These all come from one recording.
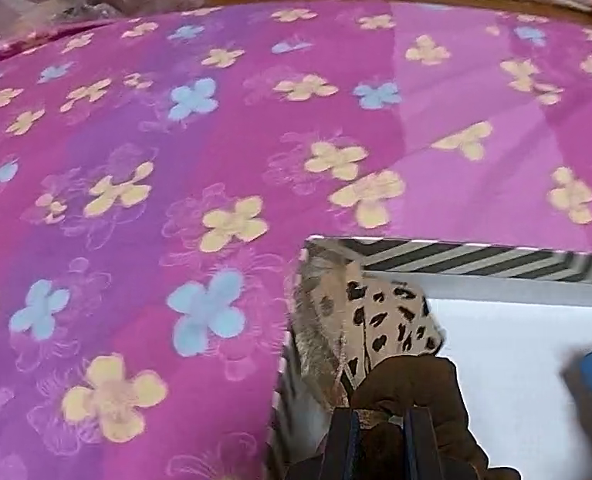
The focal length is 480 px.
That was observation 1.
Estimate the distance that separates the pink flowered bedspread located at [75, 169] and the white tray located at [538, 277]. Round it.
0.29 m

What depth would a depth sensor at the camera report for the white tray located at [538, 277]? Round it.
0.19 m

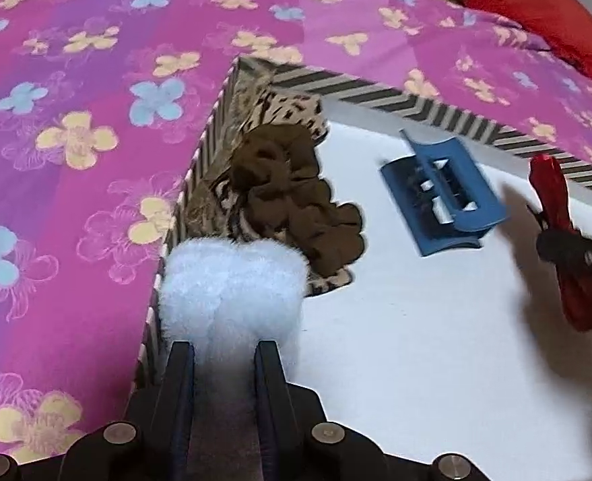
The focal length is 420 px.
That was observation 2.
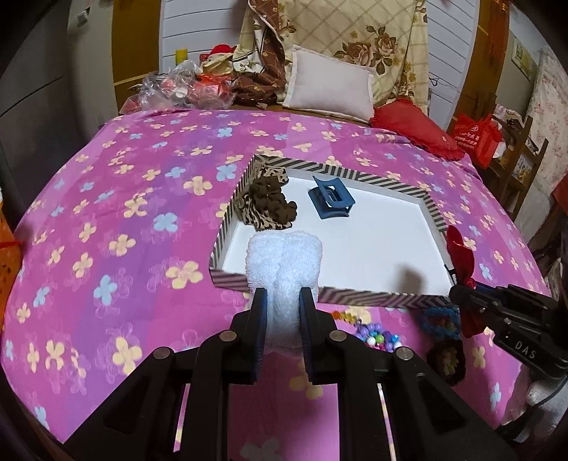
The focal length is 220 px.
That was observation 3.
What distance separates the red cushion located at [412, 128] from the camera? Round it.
0.66 m

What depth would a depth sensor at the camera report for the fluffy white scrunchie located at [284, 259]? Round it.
0.12 m

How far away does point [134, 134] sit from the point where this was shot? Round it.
0.45 m

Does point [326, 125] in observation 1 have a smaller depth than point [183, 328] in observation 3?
no

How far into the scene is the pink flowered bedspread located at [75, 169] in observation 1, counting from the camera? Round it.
0.31 m

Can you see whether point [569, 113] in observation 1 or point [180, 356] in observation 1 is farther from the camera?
point [569, 113] in observation 1

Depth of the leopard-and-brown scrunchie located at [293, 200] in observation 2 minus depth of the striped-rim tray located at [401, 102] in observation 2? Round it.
-0.07 m

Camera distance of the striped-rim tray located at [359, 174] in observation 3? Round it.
0.35 m

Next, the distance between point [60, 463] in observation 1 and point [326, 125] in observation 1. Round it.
0.25 m

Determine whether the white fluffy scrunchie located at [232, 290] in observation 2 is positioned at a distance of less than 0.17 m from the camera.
yes

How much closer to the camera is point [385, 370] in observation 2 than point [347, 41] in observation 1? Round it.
0.23 m

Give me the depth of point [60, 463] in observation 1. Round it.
0.17 m

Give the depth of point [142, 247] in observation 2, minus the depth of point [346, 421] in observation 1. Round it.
0.07 m

